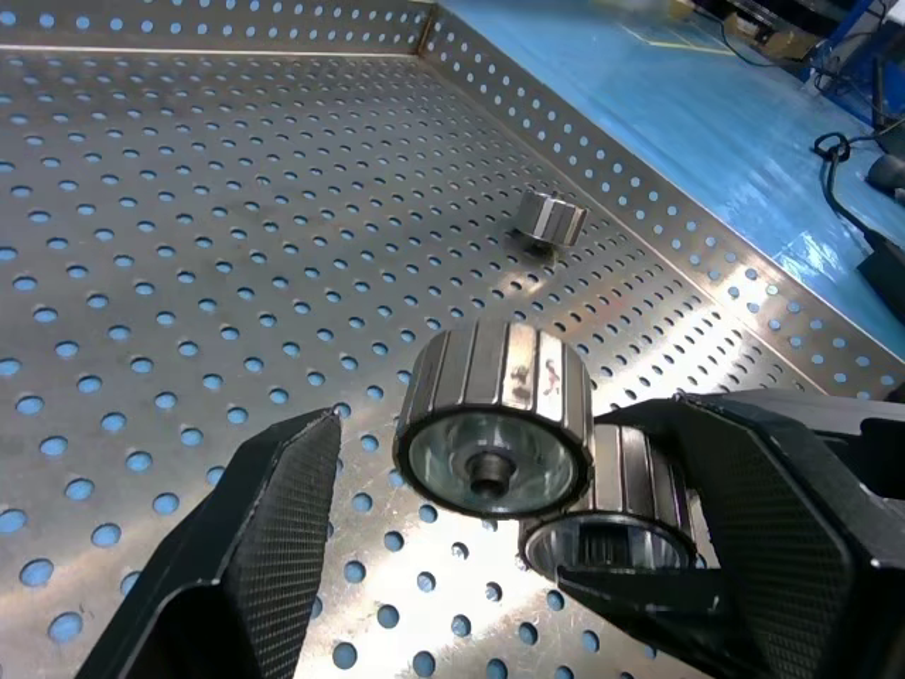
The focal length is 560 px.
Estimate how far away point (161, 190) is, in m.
0.232
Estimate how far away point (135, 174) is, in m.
0.232
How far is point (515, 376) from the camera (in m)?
0.089
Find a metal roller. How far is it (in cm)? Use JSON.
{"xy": [495, 442], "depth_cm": 9.2}
